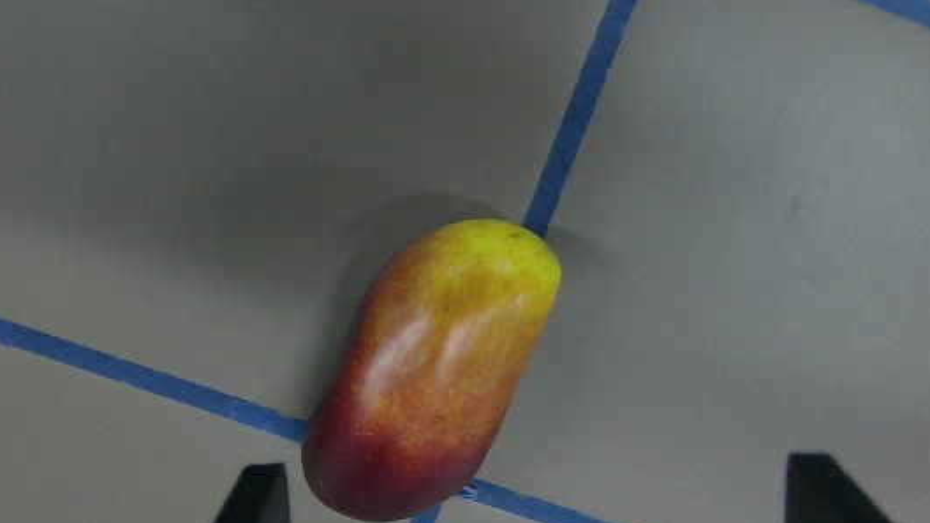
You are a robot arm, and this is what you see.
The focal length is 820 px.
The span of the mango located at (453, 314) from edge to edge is 5.9cm.
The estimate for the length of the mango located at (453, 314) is 11.4cm.
